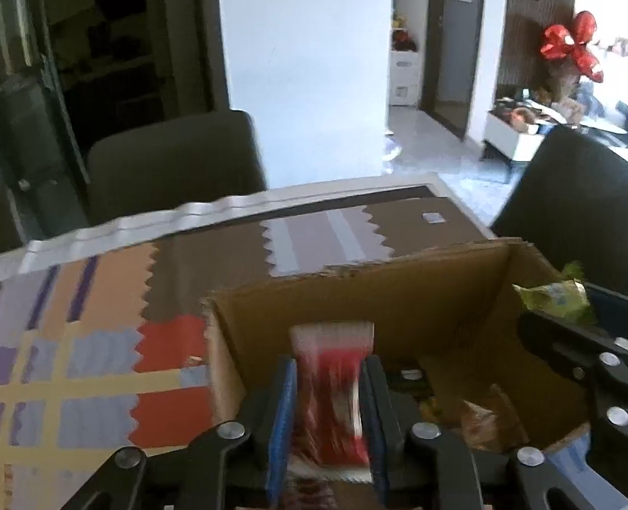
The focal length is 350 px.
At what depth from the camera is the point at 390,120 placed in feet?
9.58

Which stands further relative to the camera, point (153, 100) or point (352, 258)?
point (153, 100)

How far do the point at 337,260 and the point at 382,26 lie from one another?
106.6 cm

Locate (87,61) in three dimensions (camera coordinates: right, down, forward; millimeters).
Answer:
(-2217, -1929, 2447)

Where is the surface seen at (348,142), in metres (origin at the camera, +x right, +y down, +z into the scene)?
(0.136, -0.460, 1.353)

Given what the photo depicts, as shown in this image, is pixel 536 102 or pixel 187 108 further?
pixel 536 102

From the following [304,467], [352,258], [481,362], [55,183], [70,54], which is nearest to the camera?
[304,467]

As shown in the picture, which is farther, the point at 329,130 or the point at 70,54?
the point at 70,54

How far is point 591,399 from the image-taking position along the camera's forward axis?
0.07 meters

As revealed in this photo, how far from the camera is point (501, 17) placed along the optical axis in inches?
65.25

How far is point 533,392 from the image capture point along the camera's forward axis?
0.23 meters

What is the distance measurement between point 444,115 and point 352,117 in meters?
2.22

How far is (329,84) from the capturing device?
46.48 inches

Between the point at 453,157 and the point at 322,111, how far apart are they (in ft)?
4.90

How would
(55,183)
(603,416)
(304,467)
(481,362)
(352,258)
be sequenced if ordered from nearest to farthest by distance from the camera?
(603,416) < (304,467) < (481,362) < (352,258) < (55,183)

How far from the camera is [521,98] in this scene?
1.90m

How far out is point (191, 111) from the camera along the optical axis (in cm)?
131.1

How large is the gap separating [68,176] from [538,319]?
170.9cm

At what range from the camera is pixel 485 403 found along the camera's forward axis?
0.886ft

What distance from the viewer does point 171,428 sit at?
27.6 cm

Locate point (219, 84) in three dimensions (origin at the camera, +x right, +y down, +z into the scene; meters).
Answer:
(-0.338, -0.609, 1.093)

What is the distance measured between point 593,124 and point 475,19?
1422 mm

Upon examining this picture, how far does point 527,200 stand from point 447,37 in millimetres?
2949
